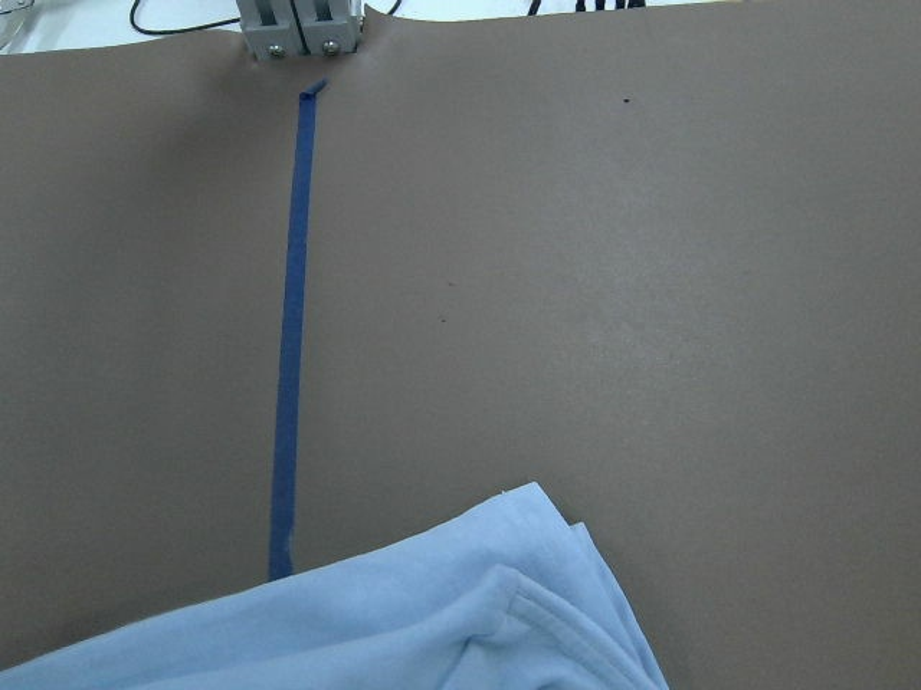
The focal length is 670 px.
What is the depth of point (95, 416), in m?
0.308
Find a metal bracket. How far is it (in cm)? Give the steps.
Location: (279, 28)
Edges: (242, 29), (360, 29)
Apparent size = 360 - 242 = 118 px
Actual size ≈ 6.8 cm
Depth = focal length × actual size / apparent size = 670 × 6.8 / 118 = 38.6 cm
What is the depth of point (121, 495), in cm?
29.1
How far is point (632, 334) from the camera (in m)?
0.318
